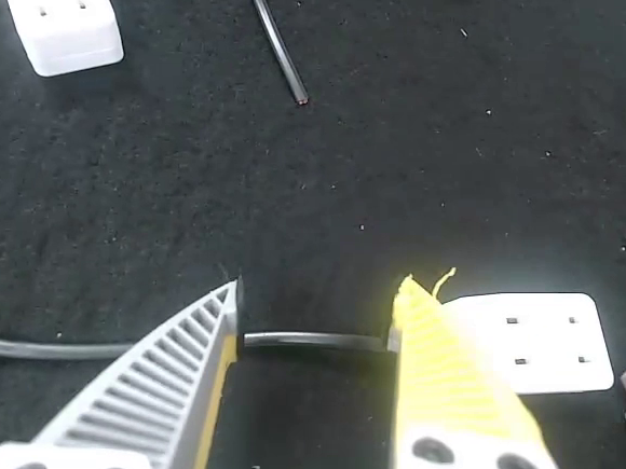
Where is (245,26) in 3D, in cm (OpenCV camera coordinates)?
(-2.7, -8.4, 19.6)

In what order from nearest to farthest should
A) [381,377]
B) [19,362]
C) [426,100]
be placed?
[19,362] → [381,377] → [426,100]

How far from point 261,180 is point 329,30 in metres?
0.078

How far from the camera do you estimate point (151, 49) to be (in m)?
0.182

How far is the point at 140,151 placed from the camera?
166 mm

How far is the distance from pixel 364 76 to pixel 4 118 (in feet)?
0.434

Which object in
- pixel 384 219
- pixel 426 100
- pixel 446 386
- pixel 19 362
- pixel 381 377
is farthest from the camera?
pixel 426 100

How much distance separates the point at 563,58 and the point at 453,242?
114 mm

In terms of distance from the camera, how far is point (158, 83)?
0.581 feet

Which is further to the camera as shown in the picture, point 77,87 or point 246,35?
point 246,35

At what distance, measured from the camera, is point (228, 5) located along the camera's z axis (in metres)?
0.197

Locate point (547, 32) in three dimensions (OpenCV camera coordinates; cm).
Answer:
(10.9, -9.4, 23.2)

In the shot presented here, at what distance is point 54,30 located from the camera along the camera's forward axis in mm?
152

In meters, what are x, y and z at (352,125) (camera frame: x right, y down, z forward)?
(0.015, -0.042, 0.190)

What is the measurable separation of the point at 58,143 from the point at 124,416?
0.368ft

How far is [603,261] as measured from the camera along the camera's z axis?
0.627 feet

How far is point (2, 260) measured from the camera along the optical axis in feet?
0.469

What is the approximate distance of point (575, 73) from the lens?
226mm

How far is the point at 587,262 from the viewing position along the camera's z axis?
0.622ft

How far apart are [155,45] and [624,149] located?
0.648 feet

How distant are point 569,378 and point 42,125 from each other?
7.25 inches

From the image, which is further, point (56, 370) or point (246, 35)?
point (246, 35)

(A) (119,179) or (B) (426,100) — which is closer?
(A) (119,179)
